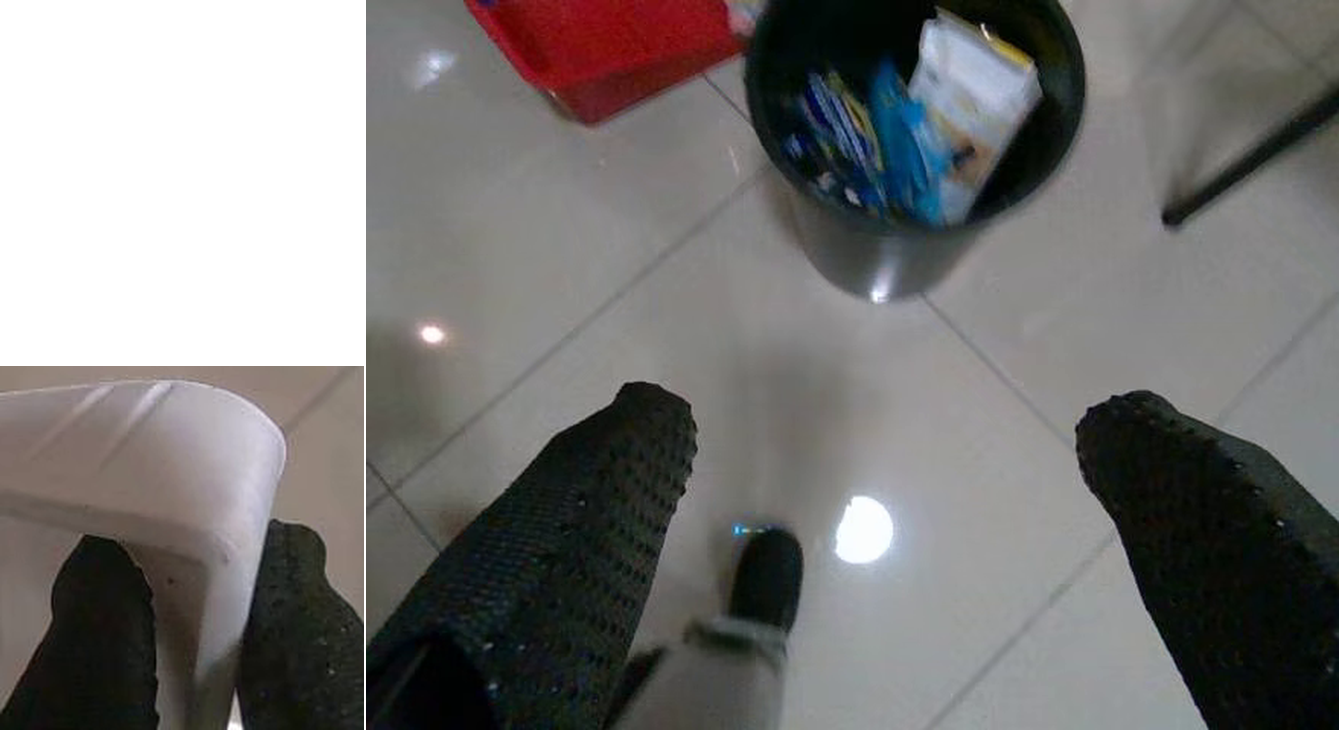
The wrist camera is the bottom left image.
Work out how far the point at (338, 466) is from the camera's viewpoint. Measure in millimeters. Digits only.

627

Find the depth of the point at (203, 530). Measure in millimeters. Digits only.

75

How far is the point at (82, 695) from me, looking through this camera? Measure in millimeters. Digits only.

65

